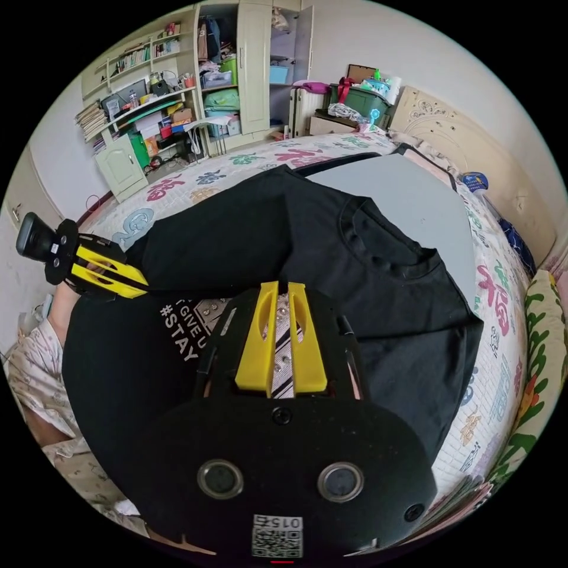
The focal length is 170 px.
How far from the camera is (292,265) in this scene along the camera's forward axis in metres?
0.444

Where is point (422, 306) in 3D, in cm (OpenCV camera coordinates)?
(42.3, 5.4, 40.8)

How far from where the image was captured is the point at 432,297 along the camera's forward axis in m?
0.419

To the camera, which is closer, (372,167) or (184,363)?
(184,363)

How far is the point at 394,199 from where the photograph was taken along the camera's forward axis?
2.140 ft

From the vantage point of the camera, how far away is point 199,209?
54.4 cm

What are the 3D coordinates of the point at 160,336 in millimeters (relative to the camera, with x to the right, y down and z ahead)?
(-319, 121, 351)

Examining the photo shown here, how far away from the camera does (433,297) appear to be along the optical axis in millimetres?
419

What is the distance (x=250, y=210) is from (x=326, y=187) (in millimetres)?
341

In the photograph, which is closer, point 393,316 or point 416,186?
point 393,316

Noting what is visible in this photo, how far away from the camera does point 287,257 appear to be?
45.7 cm

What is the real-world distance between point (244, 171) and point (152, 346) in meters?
0.861

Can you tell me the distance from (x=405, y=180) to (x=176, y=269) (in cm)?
135.6

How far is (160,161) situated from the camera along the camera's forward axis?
2.599 m

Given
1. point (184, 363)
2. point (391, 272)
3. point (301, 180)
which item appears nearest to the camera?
point (184, 363)

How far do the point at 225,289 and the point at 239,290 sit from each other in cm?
4.0

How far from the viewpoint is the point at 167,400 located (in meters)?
0.286

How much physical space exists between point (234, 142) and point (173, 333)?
14.954 ft

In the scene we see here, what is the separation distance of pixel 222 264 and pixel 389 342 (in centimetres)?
48.9

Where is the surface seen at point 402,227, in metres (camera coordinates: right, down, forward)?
(0.481, -0.253, 0.559)

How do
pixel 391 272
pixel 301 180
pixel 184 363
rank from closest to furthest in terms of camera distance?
pixel 184 363
pixel 391 272
pixel 301 180

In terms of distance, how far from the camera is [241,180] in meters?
0.680

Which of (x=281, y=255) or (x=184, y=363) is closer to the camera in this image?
(x=184, y=363)
